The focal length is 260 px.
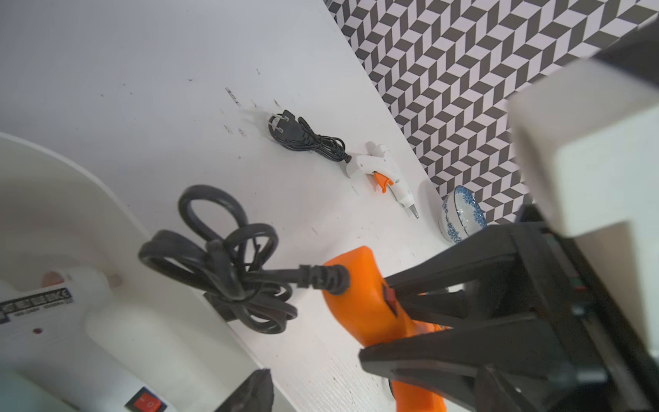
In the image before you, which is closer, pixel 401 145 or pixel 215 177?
pixel 215 177

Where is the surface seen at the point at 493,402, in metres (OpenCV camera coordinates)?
(0.051, 0.058, 0.073)

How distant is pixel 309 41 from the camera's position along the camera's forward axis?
0.454 metres

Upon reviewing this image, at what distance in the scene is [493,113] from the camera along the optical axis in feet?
1.605

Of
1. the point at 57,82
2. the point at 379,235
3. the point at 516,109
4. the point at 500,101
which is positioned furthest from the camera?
the point at 500,101

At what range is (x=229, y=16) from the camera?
0.352 metres

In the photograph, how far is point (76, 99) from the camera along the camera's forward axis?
8.43 inches

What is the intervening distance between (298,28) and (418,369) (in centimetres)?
48.3

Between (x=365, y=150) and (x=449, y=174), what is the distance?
0.267 m

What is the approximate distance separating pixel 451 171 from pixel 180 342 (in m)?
0.575

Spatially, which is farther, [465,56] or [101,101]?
[465,56]

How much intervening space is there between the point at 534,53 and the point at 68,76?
60.3cm

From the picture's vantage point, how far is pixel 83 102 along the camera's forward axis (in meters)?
0.216

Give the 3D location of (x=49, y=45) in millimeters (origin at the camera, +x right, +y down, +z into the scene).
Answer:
(-201, -108, 219)

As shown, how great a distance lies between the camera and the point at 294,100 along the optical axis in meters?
0.370

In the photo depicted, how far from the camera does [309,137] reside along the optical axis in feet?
1.122

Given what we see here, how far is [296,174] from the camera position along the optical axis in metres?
0.316

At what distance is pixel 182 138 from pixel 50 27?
0.104 meters

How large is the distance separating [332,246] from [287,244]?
0.195 feet

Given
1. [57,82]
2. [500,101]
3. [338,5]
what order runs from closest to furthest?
[57,82]
[500,101]
[338,5]

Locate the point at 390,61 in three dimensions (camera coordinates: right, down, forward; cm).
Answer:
(13.3, -28.5, 55.6)

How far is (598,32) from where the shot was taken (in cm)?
37.9
